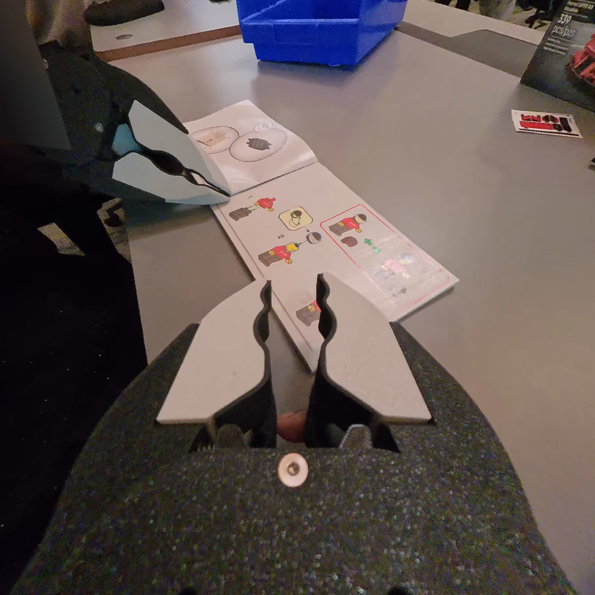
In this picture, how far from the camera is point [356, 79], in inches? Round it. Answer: The distance between the lens and point [356, 79] is 15 inches.
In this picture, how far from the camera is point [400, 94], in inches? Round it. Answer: The distance between the lens and point [400, 94] is 14 inches.
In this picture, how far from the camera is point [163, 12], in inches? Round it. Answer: The distance between the lens and point [163, 12] is 25 inches.
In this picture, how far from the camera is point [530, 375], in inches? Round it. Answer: The distance between the lens and point [530, 375] is 6 inches.
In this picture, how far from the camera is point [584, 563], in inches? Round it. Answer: The distance between the lens and point [584, 563] is 4 inches.
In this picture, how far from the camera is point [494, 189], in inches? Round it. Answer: The distance between the lens and point [494, 189] is 9 inches.
